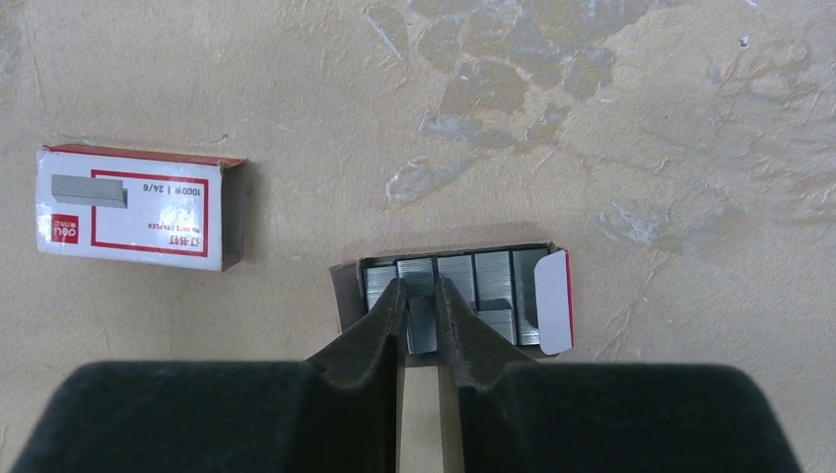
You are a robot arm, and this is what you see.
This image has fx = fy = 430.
1. How wide must the gripper open to fit around the red-and-white staple box (centimeters)? Number only.
3.9
2. I want to know how far the open staple tray is from the camera. Report lengths in centimeters. Number only.
15.0
3. Estimate the physical length of the red-and-white staple box from the picture. Report lengths in centimeters. Number only.
7.0
4. Measure how far the open staple tray near column 554, row 301 and the red-and-white staple box near column 133, row 207 are from each other. Report lengths in centimeters. Number only.
15.0
